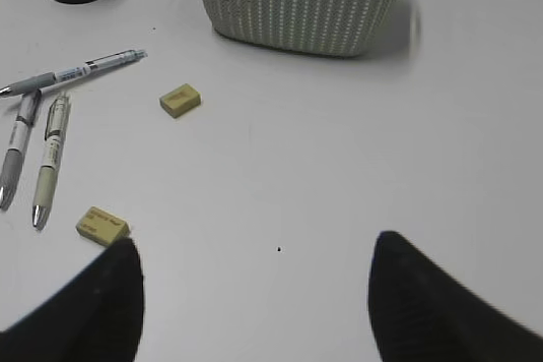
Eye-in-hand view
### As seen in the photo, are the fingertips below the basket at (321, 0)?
Yep.

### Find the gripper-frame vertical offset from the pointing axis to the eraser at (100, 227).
You'd move 11.8 cm down.

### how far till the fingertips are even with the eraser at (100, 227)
22.1 cm.

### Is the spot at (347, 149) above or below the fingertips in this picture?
The spot at (347, 149) appears above the fingertips in the picture.

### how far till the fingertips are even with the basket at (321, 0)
37.2 cm.

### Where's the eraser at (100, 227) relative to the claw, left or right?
Left for the eraser at (100, 227).

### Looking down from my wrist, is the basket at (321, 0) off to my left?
Nope.

